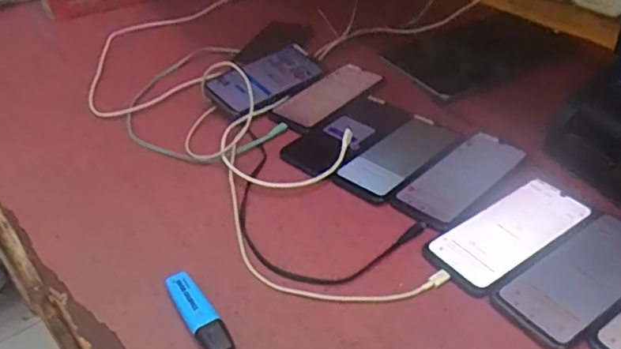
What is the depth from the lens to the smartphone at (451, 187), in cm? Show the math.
Edges: (416, 217), (500, 139)
Real size across the line of sight: about 12.6 cm
Apparent size = sqrt((500 - 416)^2 + (217 - 139)^2) = 115 px
Focal length: about 570 px
Depth = focal length * real size / apparent size = 570 * 12.6 / 115 = 62.5 cm
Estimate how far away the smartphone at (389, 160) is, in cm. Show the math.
Edges: (352, 191), (434, 124)
Real size across the line of sight: about 12.1 cm
Apparent size = sqrt((434 - 352)^2 + (191 - 124)^2) = 106 px
Depth = focal length * real size / apparent size = 570 * 12.1 / 106 = 65.1 cm
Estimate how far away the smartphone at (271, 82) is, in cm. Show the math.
Edges: (214, 101), (313, 59)
Real size across the line of sight: about 14.7 cm
Apparent size = sqrt((313 - 214)^2 + (101 - 59)^2) = 108 px
Depth = focal length * real size / apparent size = 570 * 14.7 / 108 = 77.6 cm
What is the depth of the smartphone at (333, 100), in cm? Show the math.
Edges: (287, 123), (369, 71)
Real size across the line of sight: about 13.1 cm
Apparent size = sqrt((369 - 287)^2 + (123 - 71)^2) = 97 px
Depth = focal length * real size / apparent size = 570 * 13.1 / 97 = 77.0 cm
